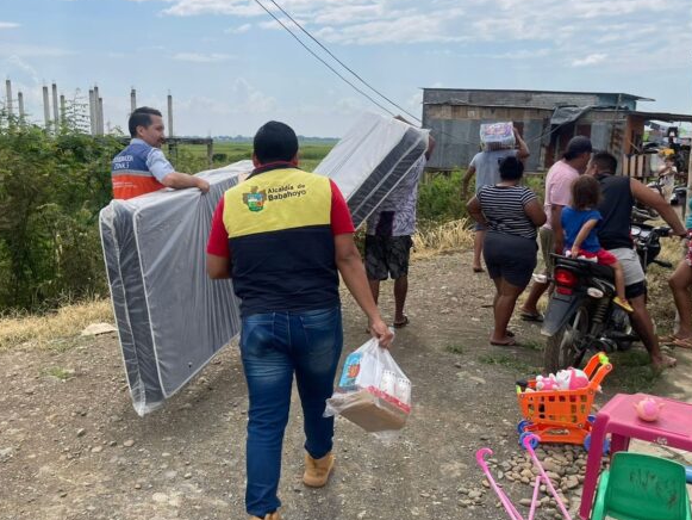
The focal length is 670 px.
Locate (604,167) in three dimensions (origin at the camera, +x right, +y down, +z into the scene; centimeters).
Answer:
(193, -69, 506)

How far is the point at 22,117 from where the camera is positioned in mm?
8630

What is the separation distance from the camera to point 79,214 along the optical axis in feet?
26.8

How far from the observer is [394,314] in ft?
19.7

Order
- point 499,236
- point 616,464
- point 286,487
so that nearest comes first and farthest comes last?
point 616,464
point 286,487
point 499,236

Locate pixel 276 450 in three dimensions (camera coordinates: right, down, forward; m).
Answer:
(-0.28, 0.78, 2.71)

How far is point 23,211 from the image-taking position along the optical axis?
7.61 metres

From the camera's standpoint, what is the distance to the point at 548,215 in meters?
5.75

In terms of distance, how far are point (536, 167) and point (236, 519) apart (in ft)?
64.3

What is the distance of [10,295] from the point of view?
8.10 metres

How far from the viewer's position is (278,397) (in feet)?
9.01

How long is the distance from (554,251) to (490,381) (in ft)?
3.97

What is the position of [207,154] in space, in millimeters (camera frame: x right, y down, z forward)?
(-2786, -2122, 13364)

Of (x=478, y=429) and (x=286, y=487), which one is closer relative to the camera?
(x=286, y=487)

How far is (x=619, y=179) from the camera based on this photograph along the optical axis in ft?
15.7

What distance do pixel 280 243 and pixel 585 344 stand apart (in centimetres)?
269

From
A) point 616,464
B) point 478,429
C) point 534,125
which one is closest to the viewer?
point 616,464

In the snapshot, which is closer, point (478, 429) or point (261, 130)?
point (261, 130)

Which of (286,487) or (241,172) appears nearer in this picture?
(286,487)

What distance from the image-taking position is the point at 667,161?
1585 cm

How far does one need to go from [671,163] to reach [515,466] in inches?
565

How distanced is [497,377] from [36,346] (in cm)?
369

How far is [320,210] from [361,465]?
1.51 metres
